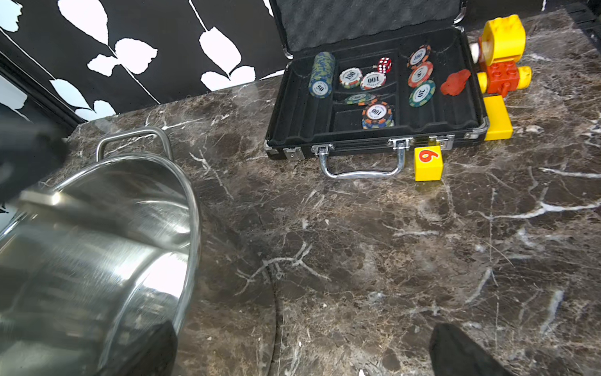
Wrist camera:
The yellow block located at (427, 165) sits 29cm from the camera.
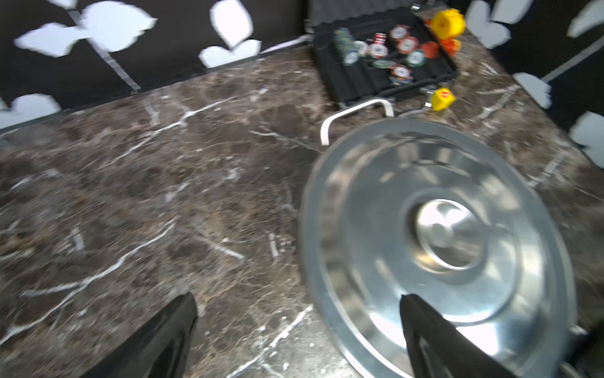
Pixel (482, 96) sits 49cm from the camera.
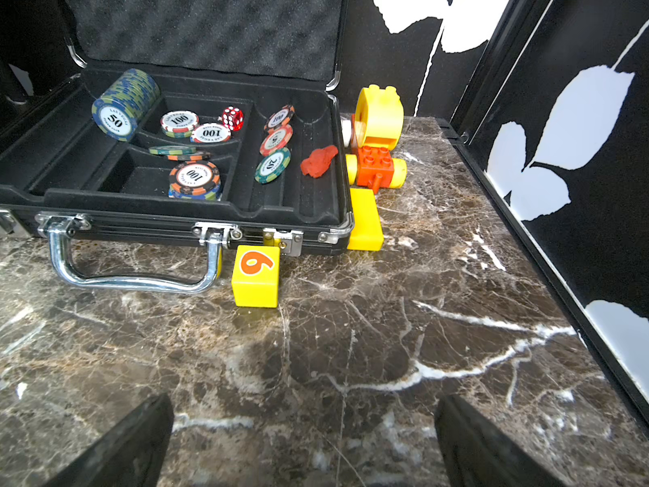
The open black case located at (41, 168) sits 21cm from the camera.
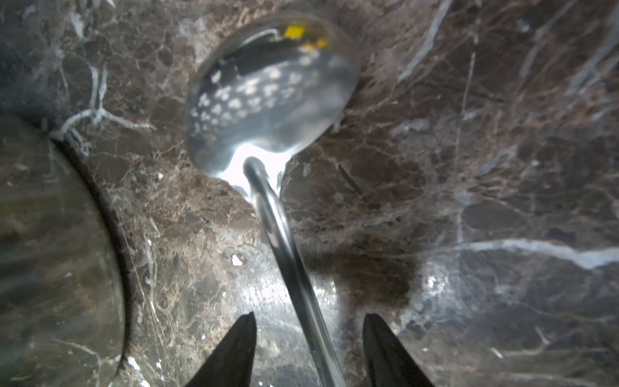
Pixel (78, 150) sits 15cm from the camera.
